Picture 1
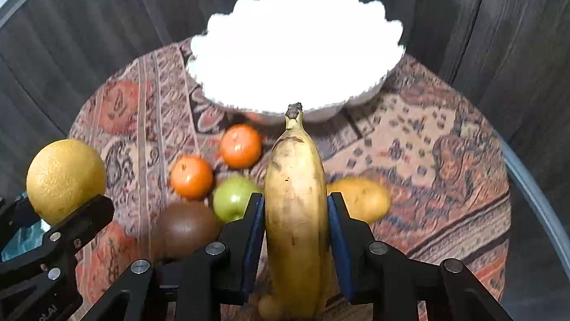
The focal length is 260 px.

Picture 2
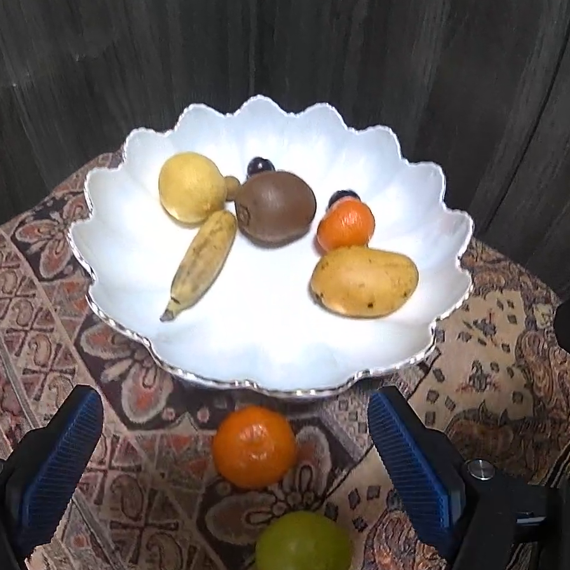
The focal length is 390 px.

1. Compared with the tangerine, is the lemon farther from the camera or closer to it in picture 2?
Farther
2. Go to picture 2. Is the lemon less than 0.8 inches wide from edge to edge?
No
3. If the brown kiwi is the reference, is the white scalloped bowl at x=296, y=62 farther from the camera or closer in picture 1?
Farther
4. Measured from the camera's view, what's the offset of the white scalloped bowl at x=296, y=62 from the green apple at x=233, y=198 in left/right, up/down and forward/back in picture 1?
Right by 2.2 inches, then up by 6.3 inches, then forward by 6.0 inches
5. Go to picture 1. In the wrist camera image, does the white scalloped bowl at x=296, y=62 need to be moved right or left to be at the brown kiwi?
Left
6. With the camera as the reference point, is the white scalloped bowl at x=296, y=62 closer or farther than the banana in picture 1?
Farther
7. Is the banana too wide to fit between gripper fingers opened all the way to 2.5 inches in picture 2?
No
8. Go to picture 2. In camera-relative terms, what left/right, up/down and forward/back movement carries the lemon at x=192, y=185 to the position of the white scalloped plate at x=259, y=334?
Right by 1.9 inches, then down by 4.4 inches, then back by 1.2 inches
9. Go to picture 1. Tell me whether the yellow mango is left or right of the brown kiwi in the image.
Right
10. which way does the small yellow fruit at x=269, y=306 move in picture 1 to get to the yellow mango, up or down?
Up
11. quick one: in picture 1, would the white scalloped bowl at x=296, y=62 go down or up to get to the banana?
Down
